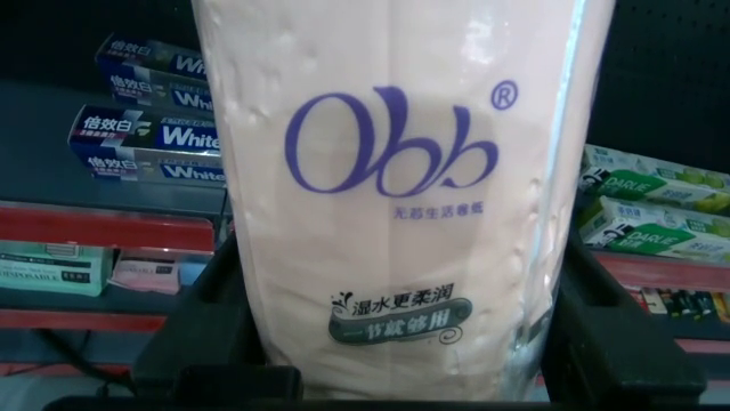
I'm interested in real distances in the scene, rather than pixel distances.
measured distance the point at (132, 56) to the point at (128, 228): 0.17 m
measured distance the point at (25, 313) to the point at (107, 50): 0.55 m
measured distance the point at (115, 263) to the point at (617, 152): 0.82 m
camera-to-point at (73, 270) distance: 0.66 m
